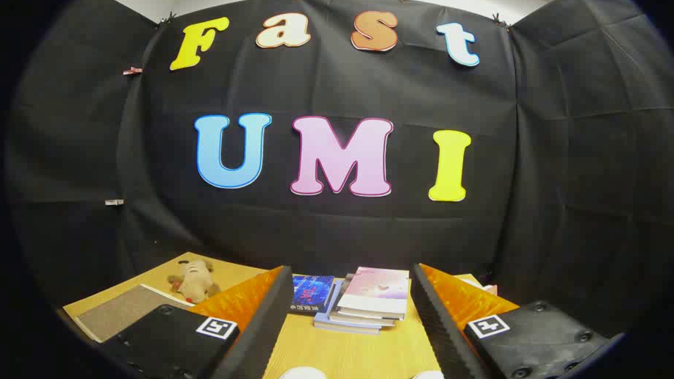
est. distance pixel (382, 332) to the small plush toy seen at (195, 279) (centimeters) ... 55.1
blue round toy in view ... no
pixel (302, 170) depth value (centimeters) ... 84.9
